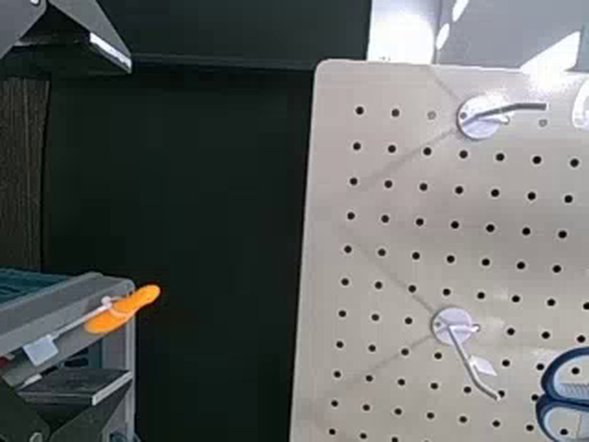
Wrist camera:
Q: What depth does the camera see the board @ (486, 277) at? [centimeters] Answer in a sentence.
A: The board @ (486, 277) is at a depth of 32.1 centimeters.
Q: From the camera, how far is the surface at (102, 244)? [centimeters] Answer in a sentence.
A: The surface at (102, 244) lies at roughly 40.1 centimeters from the camera.
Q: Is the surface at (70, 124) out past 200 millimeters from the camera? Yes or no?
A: Yes
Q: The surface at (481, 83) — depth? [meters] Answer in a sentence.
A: In this image, the depth of the surface at (481, 83) is roughly 0.304 meters.
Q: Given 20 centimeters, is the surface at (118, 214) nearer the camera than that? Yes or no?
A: No
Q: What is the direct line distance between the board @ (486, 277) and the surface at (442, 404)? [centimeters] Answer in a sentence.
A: From the board @ (486, 277) to the surface at (442, 404) it is 12.2 centimeters.
